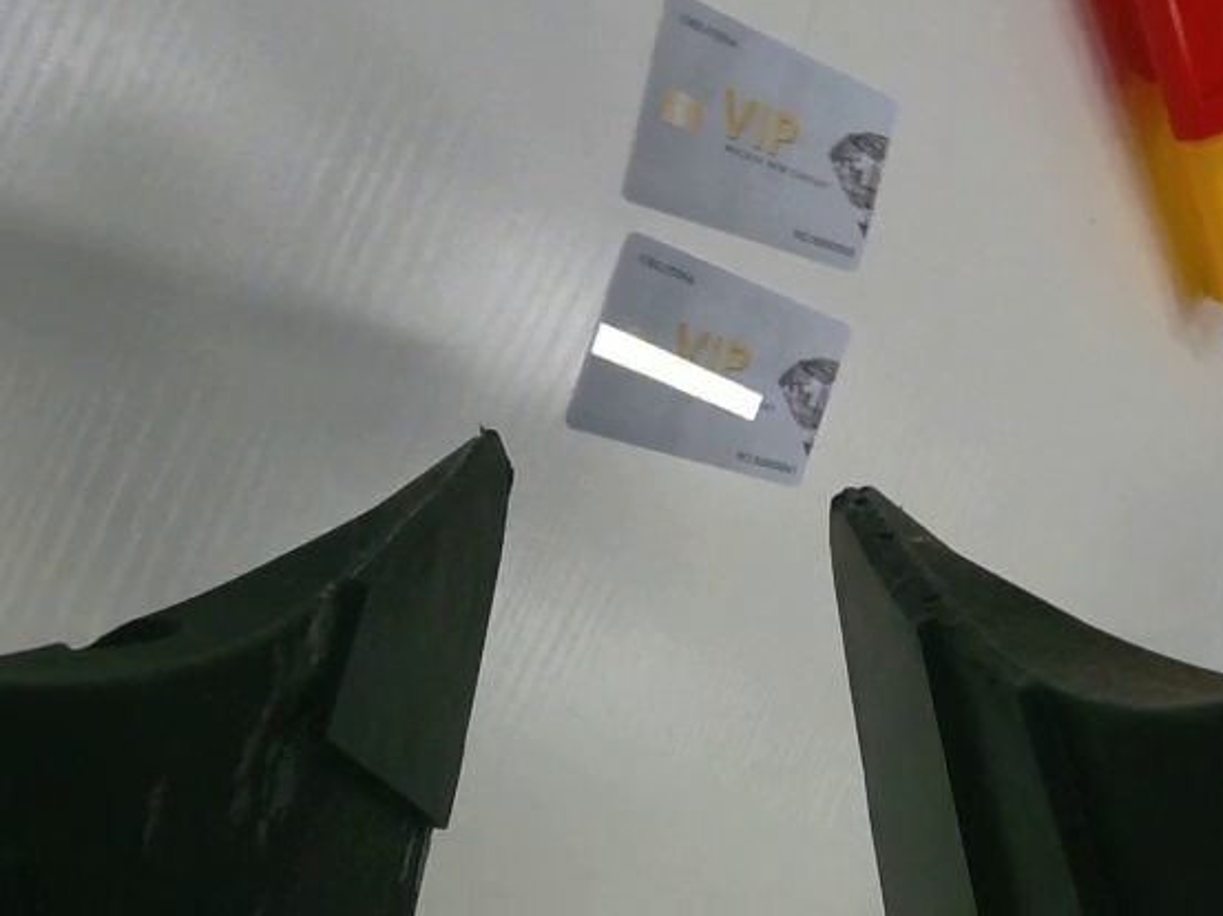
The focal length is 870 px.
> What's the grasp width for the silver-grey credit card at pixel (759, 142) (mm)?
~54 mm
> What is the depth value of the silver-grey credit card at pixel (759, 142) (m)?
~0.241 m
